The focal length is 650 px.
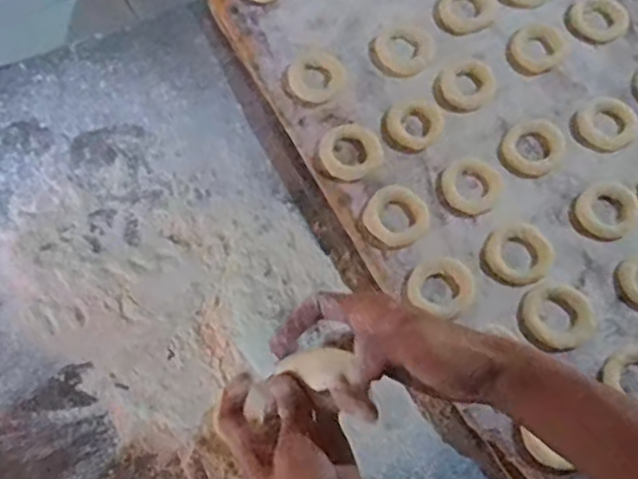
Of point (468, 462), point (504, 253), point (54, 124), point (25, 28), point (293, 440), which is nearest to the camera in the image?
point (293, 440)

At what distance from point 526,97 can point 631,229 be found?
0.168 m

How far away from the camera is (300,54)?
27.32 inches

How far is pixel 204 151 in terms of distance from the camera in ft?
2.187

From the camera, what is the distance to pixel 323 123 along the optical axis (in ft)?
2.106

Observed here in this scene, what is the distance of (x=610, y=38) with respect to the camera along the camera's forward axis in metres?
0.712

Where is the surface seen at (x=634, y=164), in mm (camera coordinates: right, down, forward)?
(304, -70, 641)

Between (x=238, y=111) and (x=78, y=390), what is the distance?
320 mm

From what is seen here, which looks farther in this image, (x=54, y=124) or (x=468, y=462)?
(x=54, y=124)

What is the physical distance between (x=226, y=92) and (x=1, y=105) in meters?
0.228

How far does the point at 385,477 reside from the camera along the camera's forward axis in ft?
1.735

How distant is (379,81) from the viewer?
26.56 inches

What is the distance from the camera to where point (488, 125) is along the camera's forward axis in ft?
2.159

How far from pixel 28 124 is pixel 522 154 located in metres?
0.491

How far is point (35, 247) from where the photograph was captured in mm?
603

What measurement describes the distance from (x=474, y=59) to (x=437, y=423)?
0.373 meters

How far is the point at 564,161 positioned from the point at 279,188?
0.280 meters

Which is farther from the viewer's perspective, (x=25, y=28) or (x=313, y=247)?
(x=25, y=28)

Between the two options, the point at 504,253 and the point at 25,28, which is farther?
the point at 25,28

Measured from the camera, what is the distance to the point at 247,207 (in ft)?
2.095

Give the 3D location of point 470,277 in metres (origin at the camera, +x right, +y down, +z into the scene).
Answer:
(0.137, 0.036, 0.587)

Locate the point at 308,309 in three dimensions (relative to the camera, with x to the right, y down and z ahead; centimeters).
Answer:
(-0.7, 4.8, 43.0)

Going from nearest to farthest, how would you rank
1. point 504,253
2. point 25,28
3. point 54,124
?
point 504,253, point 54,124, point 25,28
